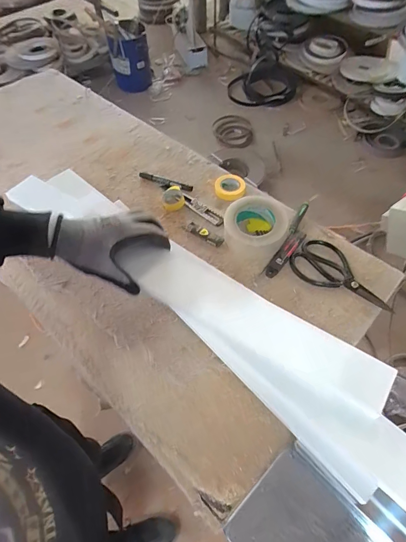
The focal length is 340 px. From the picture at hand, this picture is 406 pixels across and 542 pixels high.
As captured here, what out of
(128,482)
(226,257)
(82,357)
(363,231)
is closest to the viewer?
(82,357)

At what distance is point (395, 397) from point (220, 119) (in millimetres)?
1938

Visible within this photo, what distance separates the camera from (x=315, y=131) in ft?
7.318

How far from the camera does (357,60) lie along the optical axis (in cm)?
225.7

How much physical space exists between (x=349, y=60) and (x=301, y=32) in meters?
0.380

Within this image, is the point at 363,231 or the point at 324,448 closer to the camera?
the point at 324,448

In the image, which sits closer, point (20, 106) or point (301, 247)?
point (301, 247)

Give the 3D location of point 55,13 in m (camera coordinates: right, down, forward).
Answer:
(-0.974, -1.700, 2.266)

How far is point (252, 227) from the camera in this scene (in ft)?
2.291

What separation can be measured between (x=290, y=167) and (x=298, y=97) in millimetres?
627

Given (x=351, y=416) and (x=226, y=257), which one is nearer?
(x=351, y=416)

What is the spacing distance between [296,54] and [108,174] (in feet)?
7.262

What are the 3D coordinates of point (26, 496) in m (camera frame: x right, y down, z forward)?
(-0.157, 0.200, 0.304)

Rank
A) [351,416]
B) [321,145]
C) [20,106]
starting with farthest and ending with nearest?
[321,145] → [20,106] → [351,416]

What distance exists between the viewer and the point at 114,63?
245.0 centimetres

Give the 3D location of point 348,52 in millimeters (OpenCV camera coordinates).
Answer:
(976, -1464, 2298)

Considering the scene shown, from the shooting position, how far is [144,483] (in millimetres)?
1261

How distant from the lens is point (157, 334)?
22.42 inches

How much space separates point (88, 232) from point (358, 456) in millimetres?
441

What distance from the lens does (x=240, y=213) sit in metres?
0.675

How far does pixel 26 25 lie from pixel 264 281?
2.577 meters

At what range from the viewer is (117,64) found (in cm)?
247.8

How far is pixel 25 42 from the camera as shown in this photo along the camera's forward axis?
2274mm
